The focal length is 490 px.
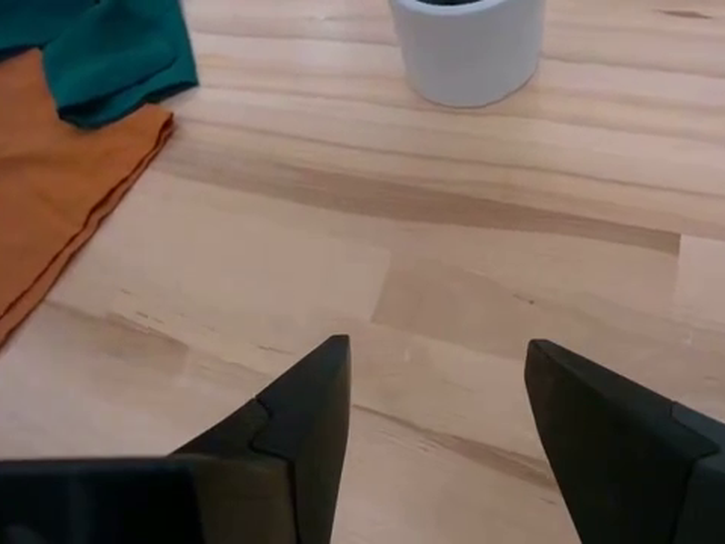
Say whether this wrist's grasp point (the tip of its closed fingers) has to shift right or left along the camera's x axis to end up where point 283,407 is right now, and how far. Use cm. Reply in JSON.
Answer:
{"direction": "left", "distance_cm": 2.7}

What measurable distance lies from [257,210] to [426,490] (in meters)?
0.207

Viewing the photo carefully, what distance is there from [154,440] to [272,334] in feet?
0.296

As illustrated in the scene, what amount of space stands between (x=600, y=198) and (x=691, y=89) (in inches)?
3.79

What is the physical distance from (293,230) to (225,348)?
0.281 feet

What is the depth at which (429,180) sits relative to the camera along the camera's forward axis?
12.34 inches

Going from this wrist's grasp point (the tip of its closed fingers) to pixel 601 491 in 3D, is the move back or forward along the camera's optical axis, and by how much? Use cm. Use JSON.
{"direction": "back", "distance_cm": 3.2}

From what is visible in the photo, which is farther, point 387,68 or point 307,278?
point 387,68

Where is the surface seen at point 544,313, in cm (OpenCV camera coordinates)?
(9.9, 2.3, 26.0)

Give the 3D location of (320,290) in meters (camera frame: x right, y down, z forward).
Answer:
(-0.025, 0.012, 0.301)

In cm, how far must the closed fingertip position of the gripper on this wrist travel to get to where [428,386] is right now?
15.9

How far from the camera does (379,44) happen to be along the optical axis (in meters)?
0.375

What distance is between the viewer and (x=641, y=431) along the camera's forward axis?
0.066m

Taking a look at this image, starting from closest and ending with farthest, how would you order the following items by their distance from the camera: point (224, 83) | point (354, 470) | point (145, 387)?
1. point (354, 470)
2. point (145, 387)
3. point (224, 83)

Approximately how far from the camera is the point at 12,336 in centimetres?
34.8

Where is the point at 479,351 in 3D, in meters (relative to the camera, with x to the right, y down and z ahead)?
(0.063, 0.043, 0.261)

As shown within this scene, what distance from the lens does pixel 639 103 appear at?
0.298 metres

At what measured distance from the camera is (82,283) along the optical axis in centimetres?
35.1

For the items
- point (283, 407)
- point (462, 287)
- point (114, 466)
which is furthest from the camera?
point (462, 287)

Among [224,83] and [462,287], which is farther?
[224,83]

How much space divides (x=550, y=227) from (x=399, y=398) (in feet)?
0.427

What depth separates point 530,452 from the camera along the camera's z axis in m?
0.234

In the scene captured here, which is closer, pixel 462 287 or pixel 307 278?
pixel 462 287

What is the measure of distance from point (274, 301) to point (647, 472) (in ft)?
0.848

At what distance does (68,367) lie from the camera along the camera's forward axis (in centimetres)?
32.4

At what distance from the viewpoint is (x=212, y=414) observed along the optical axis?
286 mm

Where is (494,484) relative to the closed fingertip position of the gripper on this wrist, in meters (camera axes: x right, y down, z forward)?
(0.048, 0.083, 0.125)
